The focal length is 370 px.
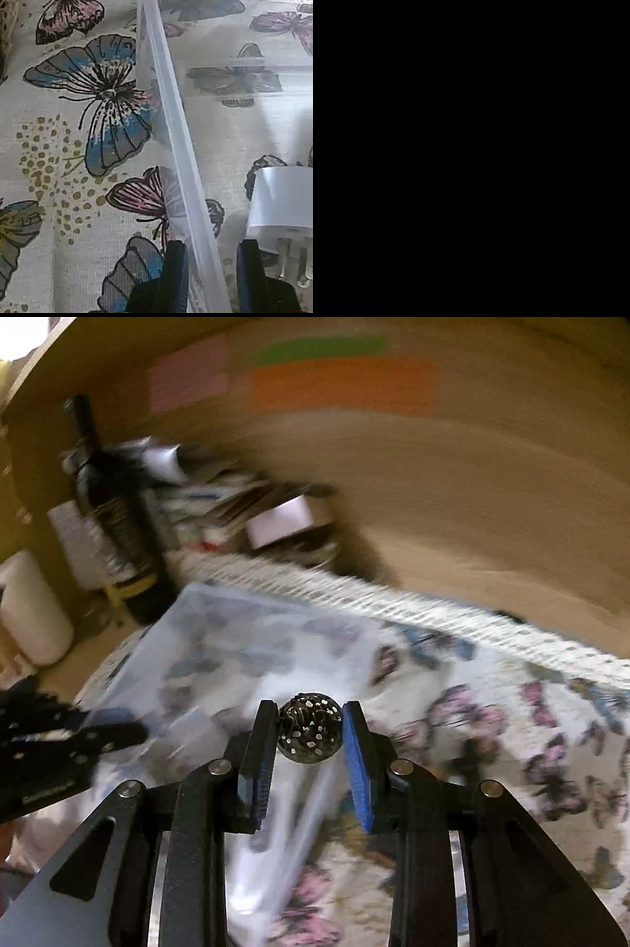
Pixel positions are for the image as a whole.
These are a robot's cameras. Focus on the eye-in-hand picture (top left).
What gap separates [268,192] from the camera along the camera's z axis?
14.2 cm

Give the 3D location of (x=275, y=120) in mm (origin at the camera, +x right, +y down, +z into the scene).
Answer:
(68, -21, 202)

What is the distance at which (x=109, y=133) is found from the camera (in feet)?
0.635

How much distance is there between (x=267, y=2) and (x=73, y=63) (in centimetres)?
11.9

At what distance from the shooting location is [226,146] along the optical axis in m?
0.191

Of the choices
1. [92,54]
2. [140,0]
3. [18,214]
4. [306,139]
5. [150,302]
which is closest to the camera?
[150,302]

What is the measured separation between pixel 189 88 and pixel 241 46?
38 mm

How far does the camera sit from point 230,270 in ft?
0.514

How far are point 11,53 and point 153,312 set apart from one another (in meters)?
0.200

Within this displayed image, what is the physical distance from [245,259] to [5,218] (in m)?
0.120

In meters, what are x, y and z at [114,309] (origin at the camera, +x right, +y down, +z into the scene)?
(-0.019, 0.064, 0.147)

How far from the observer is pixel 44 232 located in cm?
16.5

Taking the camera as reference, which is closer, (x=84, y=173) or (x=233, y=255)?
(x=233, y=255)

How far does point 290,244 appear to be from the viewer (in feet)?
0.444

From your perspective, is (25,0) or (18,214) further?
(25,0)

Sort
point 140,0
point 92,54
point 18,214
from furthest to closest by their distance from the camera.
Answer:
point 92,54 > point 18,214 > point 140,0

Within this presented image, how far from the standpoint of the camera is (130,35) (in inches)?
9.04

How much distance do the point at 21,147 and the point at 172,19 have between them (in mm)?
102

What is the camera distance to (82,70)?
0.215 meters

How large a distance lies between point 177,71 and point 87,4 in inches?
3.16

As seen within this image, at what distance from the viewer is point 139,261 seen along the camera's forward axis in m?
0.158

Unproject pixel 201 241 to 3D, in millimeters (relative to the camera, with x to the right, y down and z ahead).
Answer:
(11, 22, 95)

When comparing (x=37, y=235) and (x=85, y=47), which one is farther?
(x=85, y=47)
